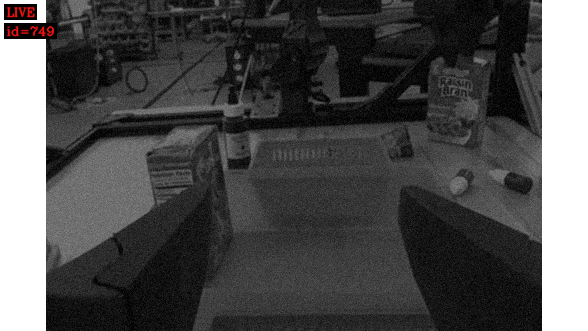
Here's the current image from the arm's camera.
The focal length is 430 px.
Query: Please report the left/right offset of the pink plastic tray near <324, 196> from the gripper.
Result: The lateral shift required before the jaws line up with the pink plastic tray near <324, 196> is 5.0cm to the right.
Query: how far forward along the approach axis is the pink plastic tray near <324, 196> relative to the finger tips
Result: Looking down the gripper's axis, the fingertips are behind the pink plastic tray near <324, 196> by 31.9cm.
